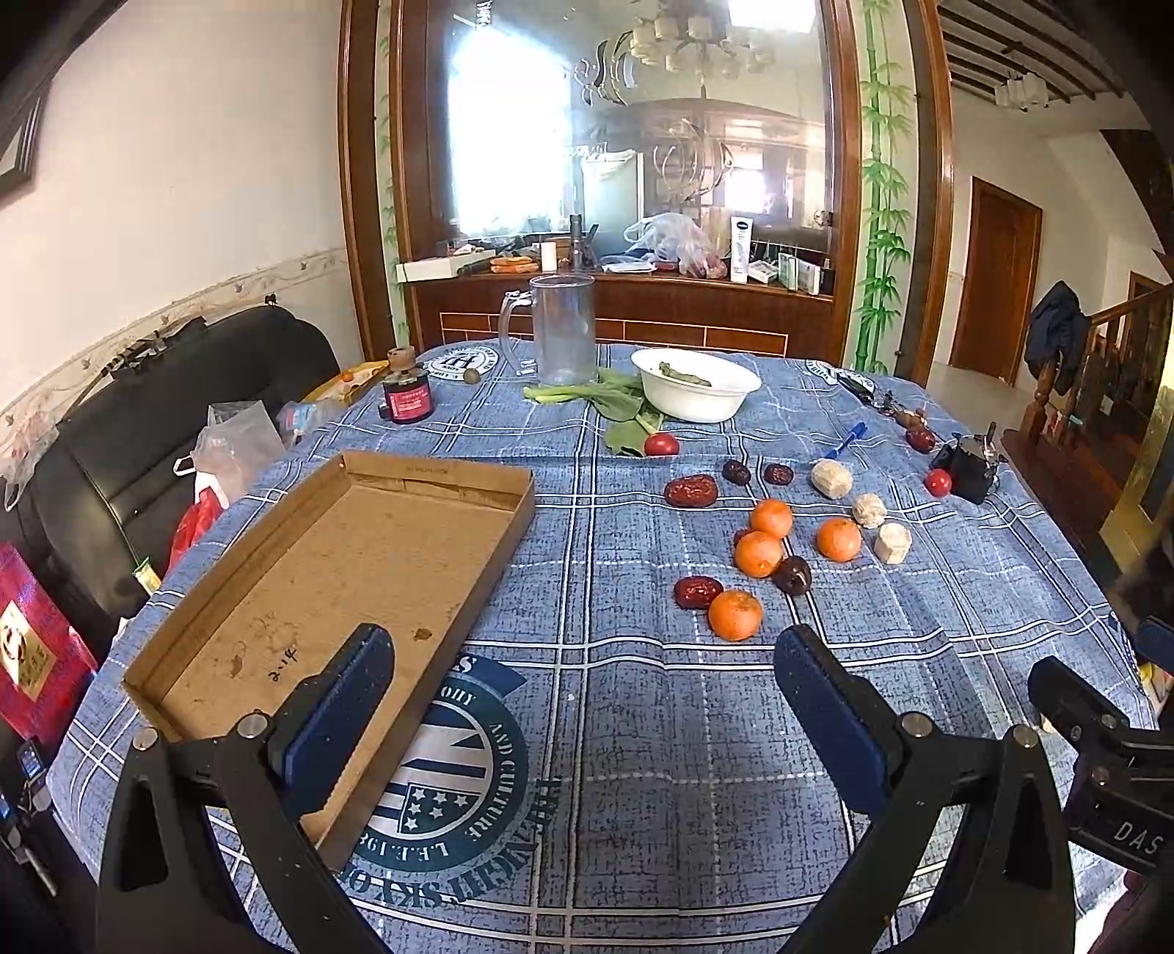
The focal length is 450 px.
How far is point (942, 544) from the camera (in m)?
0.31
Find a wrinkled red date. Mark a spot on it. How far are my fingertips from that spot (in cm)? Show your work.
Where the fingertips would meet: pixel (584, 611), depth ≈ 13.1 cm
Wrinkled red date: pixel (687, 492), depth ≈ 36.2 cm
Forward = object depth - fingertip depth = 36.2 - 13.1 = 23.1 cm
Right of the fingertips ≈ 8.3 cm
Down from the fingertips ≈ -3.7 cm
Straight-line distance = √(forward² + right² + down²) = √(23.1² + 8.3² + (-3.7)²) = 24.8 cm
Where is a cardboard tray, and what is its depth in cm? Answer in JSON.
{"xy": [405, 544], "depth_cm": 33.3}
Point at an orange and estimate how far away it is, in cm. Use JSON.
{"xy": [735, 614], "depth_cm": 24.7}
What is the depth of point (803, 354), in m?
0.97
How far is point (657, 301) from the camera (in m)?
0.99
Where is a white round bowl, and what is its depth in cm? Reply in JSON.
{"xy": [687, 402], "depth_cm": 46.5}
